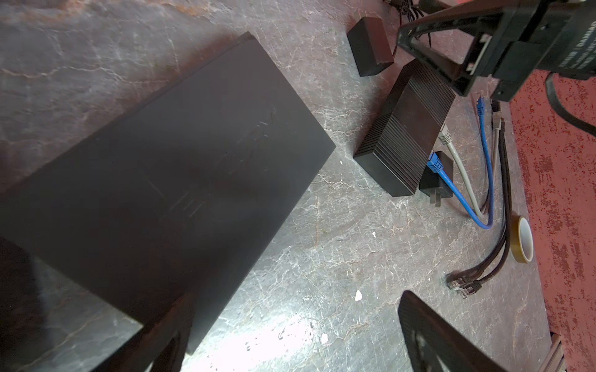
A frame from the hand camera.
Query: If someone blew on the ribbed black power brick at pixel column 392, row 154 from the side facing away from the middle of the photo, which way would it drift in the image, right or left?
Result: left
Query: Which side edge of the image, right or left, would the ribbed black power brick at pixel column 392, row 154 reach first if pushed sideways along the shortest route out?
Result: right
